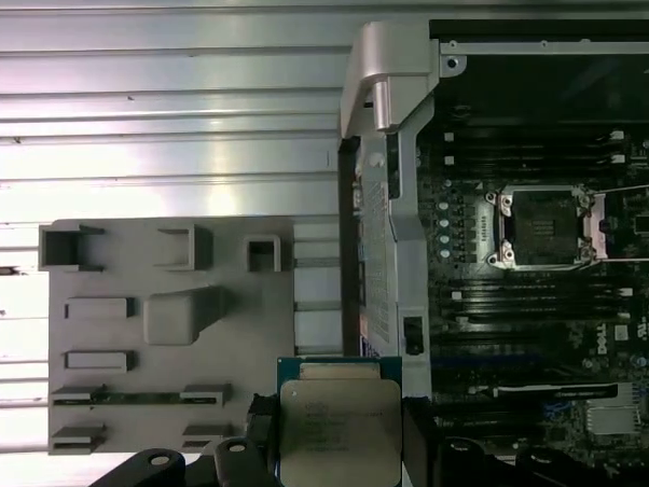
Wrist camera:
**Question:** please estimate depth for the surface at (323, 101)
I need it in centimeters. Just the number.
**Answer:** 39.7

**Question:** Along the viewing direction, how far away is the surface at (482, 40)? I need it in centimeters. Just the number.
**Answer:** 23.1

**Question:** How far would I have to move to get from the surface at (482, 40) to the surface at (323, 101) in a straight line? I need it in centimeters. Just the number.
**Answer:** 18.8

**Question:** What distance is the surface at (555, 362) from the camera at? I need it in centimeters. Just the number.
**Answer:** 37.7

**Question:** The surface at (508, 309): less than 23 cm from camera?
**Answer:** No.

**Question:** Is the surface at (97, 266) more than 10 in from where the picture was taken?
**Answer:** Yes.

